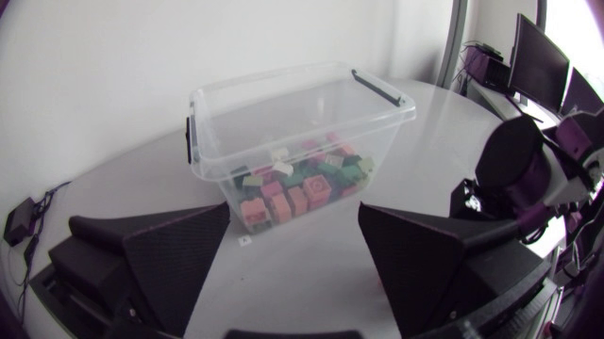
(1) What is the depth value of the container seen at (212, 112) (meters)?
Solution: 0.313 m
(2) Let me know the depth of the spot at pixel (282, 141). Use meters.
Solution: 0.192 m
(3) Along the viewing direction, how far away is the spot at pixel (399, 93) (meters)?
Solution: 0.274 m
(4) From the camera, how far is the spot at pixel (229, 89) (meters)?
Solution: 0.308 m
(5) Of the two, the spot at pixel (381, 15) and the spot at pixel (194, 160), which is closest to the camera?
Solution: the spot at pixel (194, 160)
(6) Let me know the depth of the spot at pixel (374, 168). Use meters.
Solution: 0.327 m
